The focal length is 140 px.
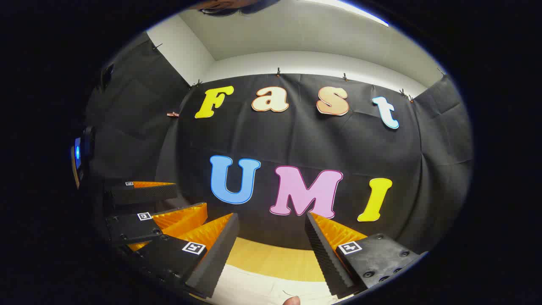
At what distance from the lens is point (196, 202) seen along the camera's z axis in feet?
2.443

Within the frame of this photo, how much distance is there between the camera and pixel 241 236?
727 mm

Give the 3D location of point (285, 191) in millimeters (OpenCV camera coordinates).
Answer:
(68, 197, 645)

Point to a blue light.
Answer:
(78, 152)

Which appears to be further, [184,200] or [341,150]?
[184,200]

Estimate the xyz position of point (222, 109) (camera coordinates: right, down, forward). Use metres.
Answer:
(-0.313, -0.335, 0.772)

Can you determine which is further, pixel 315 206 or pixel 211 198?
pixel 211 198

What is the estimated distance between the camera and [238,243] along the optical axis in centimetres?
69.3

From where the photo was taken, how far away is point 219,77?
3.841 feet

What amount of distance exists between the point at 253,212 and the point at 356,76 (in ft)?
4.367

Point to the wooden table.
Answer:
(275,259)

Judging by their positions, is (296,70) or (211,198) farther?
(296,70)

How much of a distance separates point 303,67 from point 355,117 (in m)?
0.735

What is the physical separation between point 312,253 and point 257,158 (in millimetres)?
766

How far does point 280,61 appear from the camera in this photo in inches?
40.23

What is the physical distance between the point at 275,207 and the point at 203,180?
47.0 centimetres

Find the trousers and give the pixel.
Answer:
(258, 289)

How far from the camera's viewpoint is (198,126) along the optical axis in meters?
0.791

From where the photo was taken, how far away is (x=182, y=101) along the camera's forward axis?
843 mm

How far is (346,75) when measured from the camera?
755 mm
